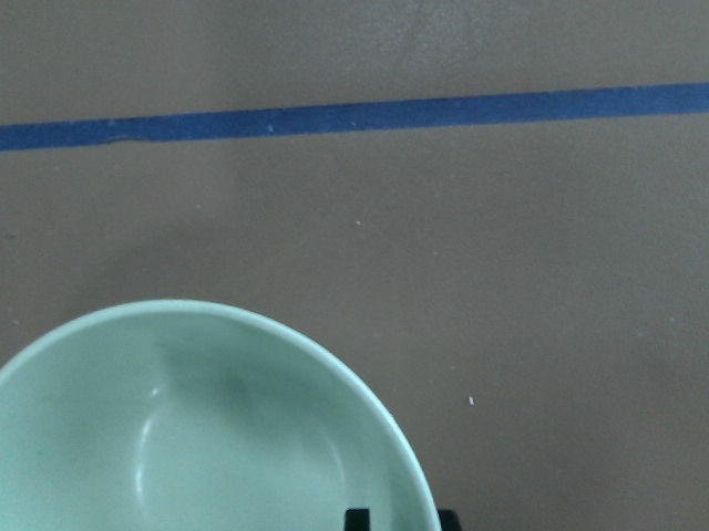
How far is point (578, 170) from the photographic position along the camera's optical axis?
17.3 cm

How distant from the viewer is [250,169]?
7.22 inches

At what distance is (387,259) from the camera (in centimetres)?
17.8

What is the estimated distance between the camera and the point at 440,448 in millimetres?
175

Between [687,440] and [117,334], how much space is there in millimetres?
189

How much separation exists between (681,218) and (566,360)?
0.199 feet

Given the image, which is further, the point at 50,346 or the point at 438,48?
the point at 438,48

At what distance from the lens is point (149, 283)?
186 mm

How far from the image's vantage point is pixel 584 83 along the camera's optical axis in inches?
6.83

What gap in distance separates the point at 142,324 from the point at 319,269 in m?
0.061

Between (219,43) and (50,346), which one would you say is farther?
(219,43)

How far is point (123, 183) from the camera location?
188mm

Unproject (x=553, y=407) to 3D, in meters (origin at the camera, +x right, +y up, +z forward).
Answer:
(0.066, -0.048, 0.172)

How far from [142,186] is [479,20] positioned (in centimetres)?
13.3

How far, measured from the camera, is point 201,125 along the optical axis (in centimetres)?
18.5

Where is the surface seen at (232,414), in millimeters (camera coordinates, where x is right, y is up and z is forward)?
(-43, -52, 177)

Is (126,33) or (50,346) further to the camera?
(126,33)

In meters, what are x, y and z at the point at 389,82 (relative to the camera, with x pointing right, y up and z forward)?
(0.012, 0.064, 0.180)

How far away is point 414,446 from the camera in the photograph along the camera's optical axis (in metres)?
0.176

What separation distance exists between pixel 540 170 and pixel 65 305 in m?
0.177

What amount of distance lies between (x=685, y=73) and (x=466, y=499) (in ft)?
0.529
